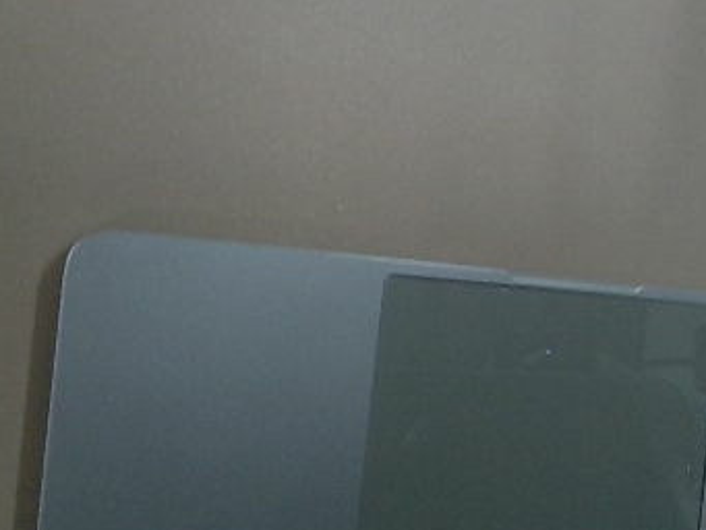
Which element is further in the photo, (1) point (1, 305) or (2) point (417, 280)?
(2) point (417, 280)

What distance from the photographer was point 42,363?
242 millimetres

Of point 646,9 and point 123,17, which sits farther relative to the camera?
point 646,9

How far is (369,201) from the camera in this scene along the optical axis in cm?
27.8

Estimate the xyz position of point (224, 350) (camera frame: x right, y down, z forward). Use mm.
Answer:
(-33, 23, 256)

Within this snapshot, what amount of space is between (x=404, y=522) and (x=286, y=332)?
0.069 meters

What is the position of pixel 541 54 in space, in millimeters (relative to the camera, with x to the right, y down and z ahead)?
(59, -66, 300)

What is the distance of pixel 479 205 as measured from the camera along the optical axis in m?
0.294

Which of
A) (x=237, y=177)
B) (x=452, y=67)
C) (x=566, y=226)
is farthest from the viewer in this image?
(x=566, y=226)

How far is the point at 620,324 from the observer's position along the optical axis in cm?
31.2

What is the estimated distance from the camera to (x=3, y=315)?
238 mm

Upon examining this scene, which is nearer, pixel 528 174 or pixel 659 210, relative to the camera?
pixel 528 174

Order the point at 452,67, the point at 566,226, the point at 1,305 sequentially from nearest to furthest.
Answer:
1. the point at 1,305
2. the point at 452,67
3. the point at 566,226

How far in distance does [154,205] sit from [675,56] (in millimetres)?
185

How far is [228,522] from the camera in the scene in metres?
0.259

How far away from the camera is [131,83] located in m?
0.248

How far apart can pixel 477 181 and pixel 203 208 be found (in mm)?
85

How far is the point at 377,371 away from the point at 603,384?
0.083 metres

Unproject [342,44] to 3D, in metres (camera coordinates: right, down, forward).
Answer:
(-0.003, -0.061, 0.271)

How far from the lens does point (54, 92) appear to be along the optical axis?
0.789ft

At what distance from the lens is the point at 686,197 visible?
0.330 m

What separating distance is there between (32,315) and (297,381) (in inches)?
2.73

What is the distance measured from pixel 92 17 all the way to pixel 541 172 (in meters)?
0.140
